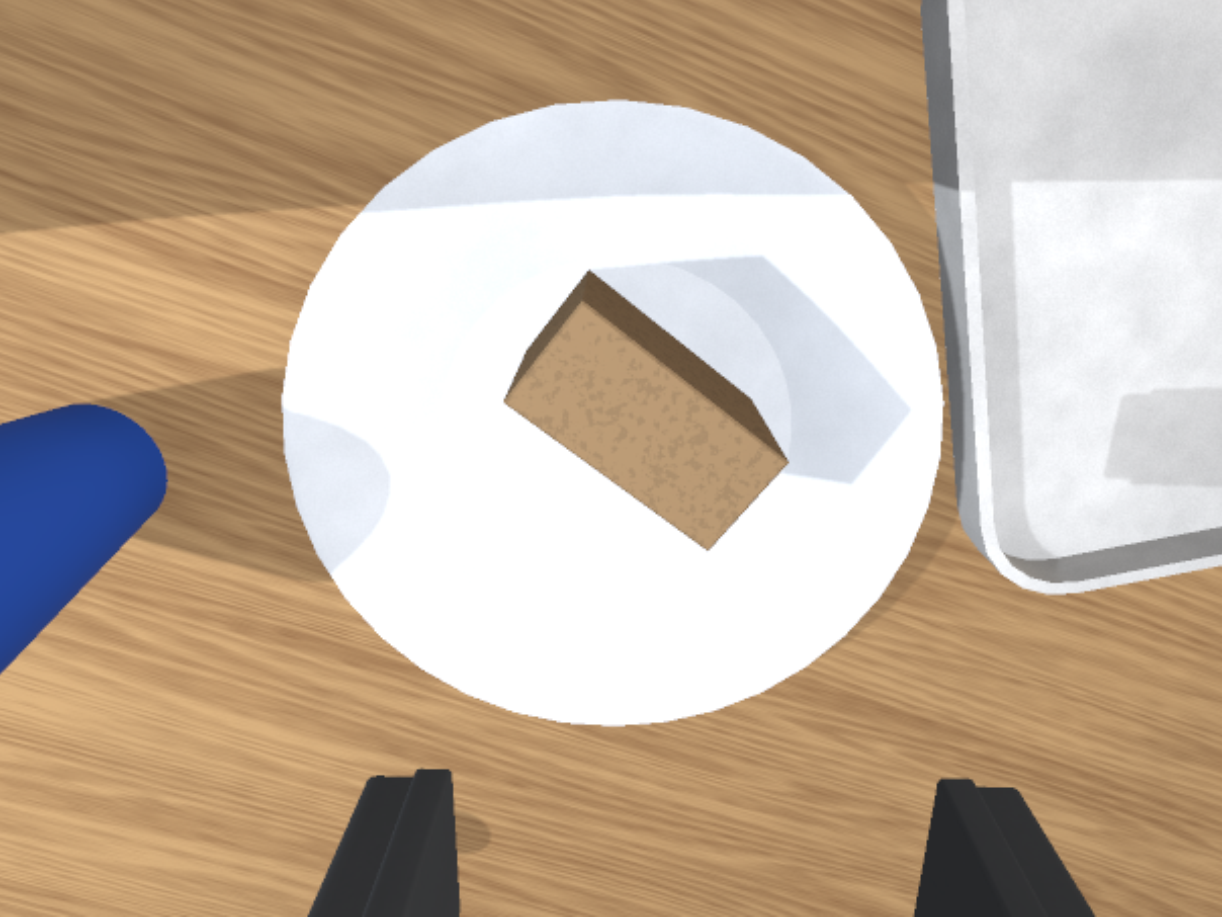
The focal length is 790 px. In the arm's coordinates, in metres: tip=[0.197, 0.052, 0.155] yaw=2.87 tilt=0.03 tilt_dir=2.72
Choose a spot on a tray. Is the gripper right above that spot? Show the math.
Tray: pixel (1111, 254)
Going straight down, the gripper lands at: (651, 507)
Offset right in the picture ≈ 0.159 m
Offset up in the picture ≈ 0.066 m
Picture right, in the arm's axes = (cos(yaw), sin(yaw)) = (cos(2.87), sin(2.87)) = (-0.963, 0.268)
Picture up, in the arm's axes = (-sin(yaw), cos(yaw)) = (-0.268, -0.963)
Move = offset right × picture right + offset up × picture up = 0.159 × (-0.963, 0.268) + 0.066 × (-0.268, -0.963) = (-0.171, -0.021) m
New position = tip + move = (0.197, 0.052) + (-0.171, -0.021) = (0.026, 0.031) m
Distance to move = √((-0.171)² + (-0.021)²) = 0.172 m
Lined up (within 0.02 m)? 0.172 ≥ 0.02, so no
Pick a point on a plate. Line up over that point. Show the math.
Plate: pixel (525, 517)
Going straight down, the gripper lands at: (651, 507)
Offset right in the picture ≈ -0.044 m
Offset up in the picture ≈ -0.033 m
Picture right, in the arm's axes = (cos(yaw), sin(yaw)) = (cos(2.87), sin(2.87)) = (-0.963, 0.268)
Picture up, in the arm's axes = (-sin(yaw), cos(yaw)) = (-0.268, -0.963)
Move = offset right × picture right + offset up × picture up = -0.044 × (-0.963, 0.268) + (-0.033) × (-0.268, -0.963) = (0.051, 0.020) m
New position = tip + move = (0.197, 0.052) + (0.051, 0.020) = (0.248, 0.072) m
Distance to move = √(0.051² + 0.020²) = 0.055 m
Lined up to begin with (within 0.02 m)? 0.055 ≥ 0.02, so no
